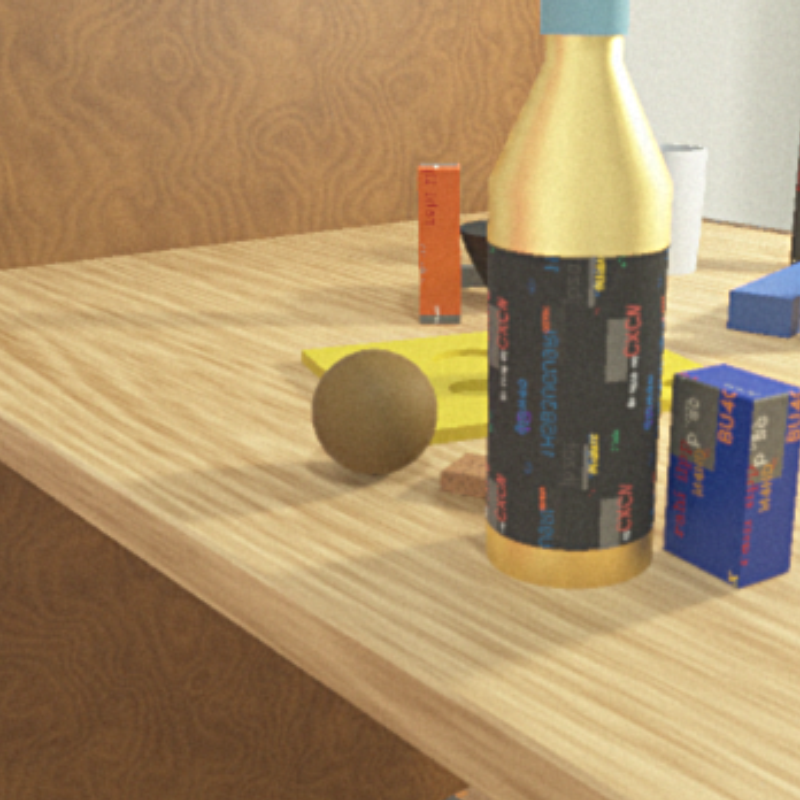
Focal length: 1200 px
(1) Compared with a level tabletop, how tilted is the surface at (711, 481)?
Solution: 90°
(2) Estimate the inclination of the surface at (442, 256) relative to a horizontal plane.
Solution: 90°
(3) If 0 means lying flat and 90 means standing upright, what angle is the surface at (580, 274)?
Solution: 90°
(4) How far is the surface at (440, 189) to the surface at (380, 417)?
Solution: 31.6 centimetres
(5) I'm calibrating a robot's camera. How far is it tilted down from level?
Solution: 17°
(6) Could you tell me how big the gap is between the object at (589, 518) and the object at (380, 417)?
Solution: 6.1 centimetres
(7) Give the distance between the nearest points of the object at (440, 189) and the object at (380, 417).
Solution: 25.5 centimetres
